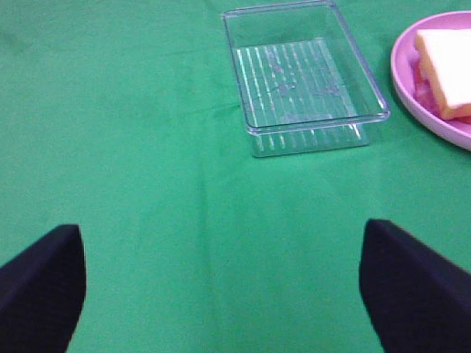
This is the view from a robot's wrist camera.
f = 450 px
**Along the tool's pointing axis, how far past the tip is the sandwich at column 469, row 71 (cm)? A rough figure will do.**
33 centimeters

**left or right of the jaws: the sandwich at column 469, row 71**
right

